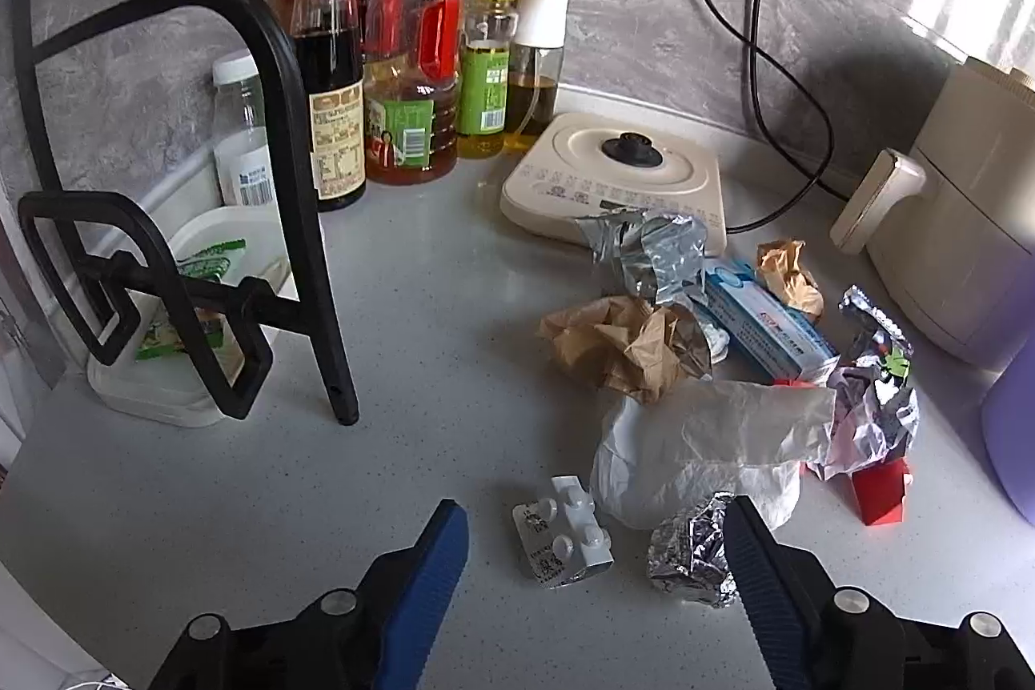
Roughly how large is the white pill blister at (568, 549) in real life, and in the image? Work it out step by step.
True size: about 3.7 cm
Edge pixels: (545, 497), (582, 580)
Size in pixels = sqrt((582 - 545)^2 + (580 - 497)^2) = 91 px
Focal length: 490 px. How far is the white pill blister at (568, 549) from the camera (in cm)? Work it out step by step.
Distance from the camera = focal length * true size / size in pixels = 490 * 3.7 / 91 = 19.9 cm
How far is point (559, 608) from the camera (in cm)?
19.1
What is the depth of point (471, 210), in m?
0.358
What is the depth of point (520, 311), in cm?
29.7
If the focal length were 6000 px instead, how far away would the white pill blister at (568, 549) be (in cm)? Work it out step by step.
Distance from the camera = focal length * true size / size in pixels = 6000 * 3.7 / 91 = 244.0 cm
